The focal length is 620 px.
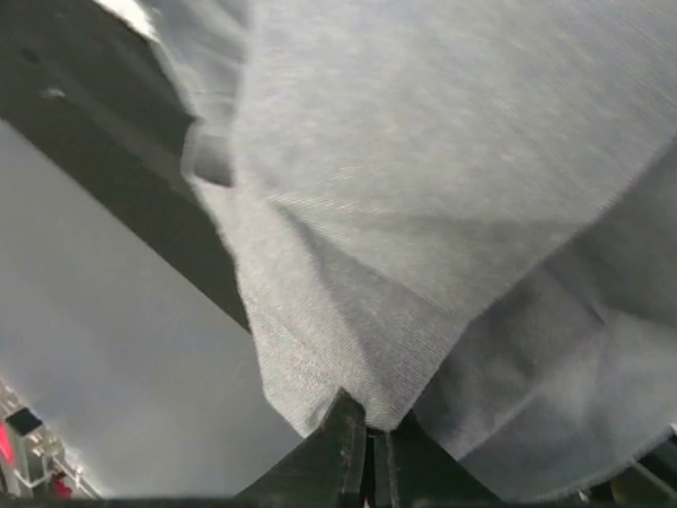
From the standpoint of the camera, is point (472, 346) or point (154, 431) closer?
point (472, 346)

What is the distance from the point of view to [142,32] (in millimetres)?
302

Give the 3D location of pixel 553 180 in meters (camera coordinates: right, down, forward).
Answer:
(0.047, -0.016, 0.133)

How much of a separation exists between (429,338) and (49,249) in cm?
41.9

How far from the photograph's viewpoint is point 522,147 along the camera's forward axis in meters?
0.134

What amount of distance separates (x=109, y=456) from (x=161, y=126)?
39.9 cm

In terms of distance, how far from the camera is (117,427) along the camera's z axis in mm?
546

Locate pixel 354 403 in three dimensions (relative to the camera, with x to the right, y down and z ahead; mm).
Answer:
(3, 30, 121)

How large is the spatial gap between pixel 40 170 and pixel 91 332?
132 millimetres

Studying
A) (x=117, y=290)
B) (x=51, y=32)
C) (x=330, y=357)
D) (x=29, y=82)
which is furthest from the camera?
(x=117, y=290)

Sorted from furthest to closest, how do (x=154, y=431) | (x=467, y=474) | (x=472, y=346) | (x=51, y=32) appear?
(x=154, y=431)
(x=51, y=32)
(x=472, y=346)
(x=467, y=474)

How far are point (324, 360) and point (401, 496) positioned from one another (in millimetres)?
55

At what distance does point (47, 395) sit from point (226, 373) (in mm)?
334

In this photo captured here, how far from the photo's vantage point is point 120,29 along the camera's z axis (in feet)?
1.022

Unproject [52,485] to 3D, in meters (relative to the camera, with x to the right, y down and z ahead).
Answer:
(-0.353, 0.285, 0.758)

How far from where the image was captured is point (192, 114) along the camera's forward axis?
30.5 cm

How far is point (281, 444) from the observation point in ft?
1.259

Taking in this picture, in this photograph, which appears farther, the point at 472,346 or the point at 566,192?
the point at 472,346

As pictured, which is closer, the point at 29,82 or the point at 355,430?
the point at 355,430

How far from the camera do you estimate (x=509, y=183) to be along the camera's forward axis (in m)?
0.134

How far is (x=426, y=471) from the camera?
85 millimetres

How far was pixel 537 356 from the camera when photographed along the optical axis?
6.52 inches

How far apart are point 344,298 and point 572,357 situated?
0.266 feet
